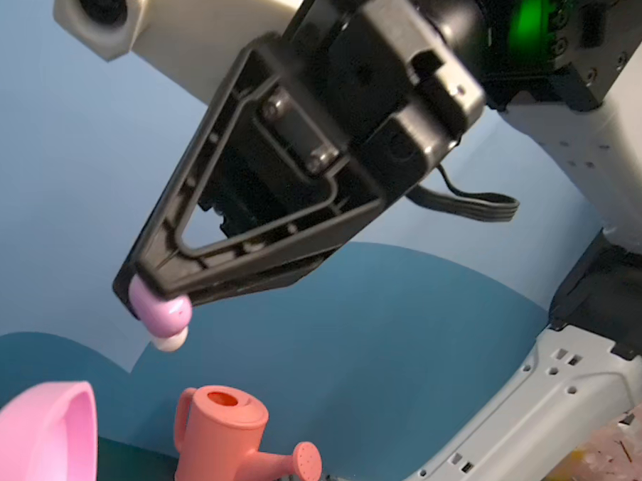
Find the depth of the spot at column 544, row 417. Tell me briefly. Estimated at 39.6 cm.
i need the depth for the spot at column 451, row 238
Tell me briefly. Looks like 65.9 cm.
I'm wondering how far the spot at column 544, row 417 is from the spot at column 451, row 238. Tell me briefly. My estimate is 28.8 cm.
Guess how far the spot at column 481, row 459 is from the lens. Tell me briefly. The depth is 38.6 cm.
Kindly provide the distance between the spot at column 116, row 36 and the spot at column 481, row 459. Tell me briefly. 36.0 cm
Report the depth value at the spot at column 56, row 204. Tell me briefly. The camera is 55.4 cm from the spot at column 56, row 204.
